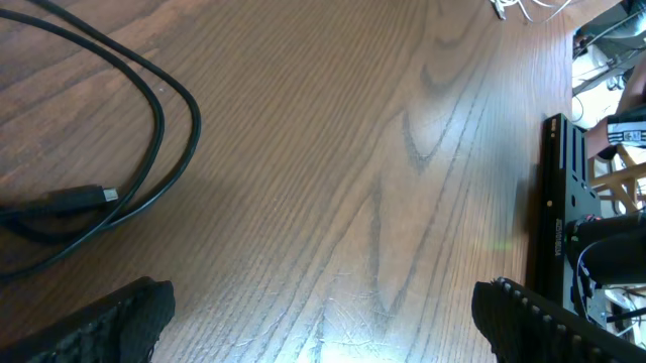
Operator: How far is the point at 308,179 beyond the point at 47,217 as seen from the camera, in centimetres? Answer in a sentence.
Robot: Depth-wise, the point at 308,179 exceeds the point at 47,217 by 7.8 cm.
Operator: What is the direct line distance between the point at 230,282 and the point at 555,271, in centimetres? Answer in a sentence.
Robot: In the real scene, the point at 230,282 and the point at 555,271 are separated by 30.6 cm, point to point.
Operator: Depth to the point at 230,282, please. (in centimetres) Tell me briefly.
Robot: The scene depth at the point at 230,282 is 18.9 cm.
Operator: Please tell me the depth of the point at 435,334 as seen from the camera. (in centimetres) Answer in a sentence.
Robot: In this image, the depth of the point at 435,334 is roughly 24.8 cm.
